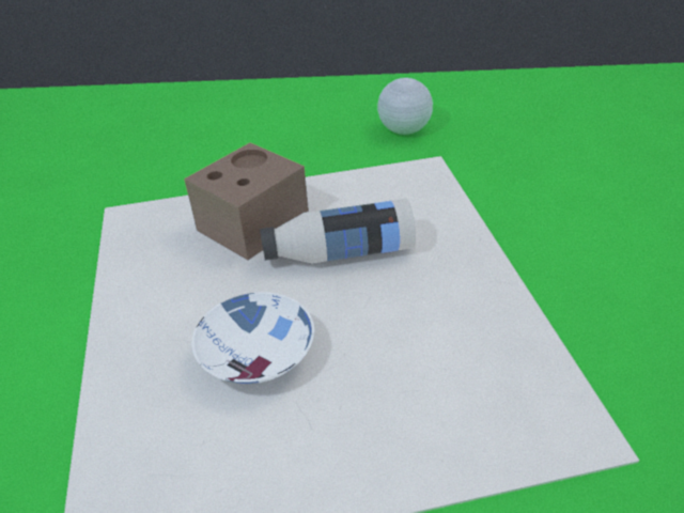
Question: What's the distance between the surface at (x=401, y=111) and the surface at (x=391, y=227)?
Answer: 22 centimetres

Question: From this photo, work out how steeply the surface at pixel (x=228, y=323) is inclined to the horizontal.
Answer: 42°

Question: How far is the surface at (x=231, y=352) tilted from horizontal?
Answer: 0°

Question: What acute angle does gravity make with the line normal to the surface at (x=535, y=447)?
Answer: 0°

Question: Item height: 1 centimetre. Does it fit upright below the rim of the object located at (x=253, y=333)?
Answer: yes

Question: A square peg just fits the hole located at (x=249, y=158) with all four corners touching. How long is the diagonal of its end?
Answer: 4 centimetres

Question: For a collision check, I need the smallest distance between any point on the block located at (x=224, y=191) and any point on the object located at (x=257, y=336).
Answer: 7 centimetres

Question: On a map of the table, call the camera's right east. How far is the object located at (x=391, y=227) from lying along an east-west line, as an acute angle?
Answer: 10°

